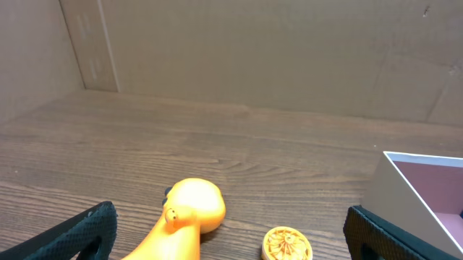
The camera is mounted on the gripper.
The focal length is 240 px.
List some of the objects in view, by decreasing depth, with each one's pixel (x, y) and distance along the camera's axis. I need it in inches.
- white open box: [420, 195], 12.0 in
- yellow rubber toy: [192, 207], 9.8 in
- yellow round container: [280, 243], 9.8 in

